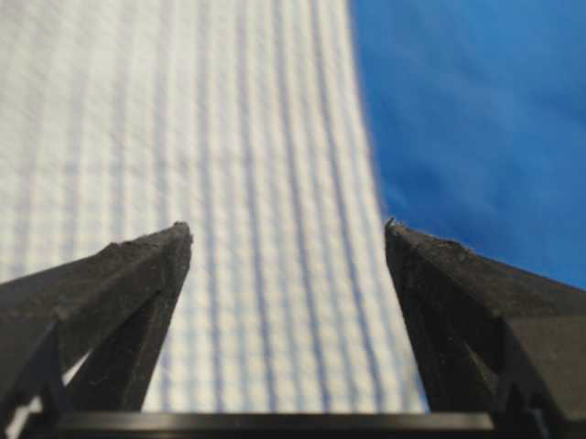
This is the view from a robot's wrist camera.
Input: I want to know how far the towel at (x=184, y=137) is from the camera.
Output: 38.8 centimetres
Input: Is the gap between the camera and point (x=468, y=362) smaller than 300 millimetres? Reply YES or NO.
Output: YES
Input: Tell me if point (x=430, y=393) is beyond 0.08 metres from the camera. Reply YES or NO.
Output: YES
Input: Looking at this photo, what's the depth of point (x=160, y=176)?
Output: 37.3 centimetres
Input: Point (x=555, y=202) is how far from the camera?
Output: 36.5 centimetres
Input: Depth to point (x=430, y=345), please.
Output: 13.3 centimetres
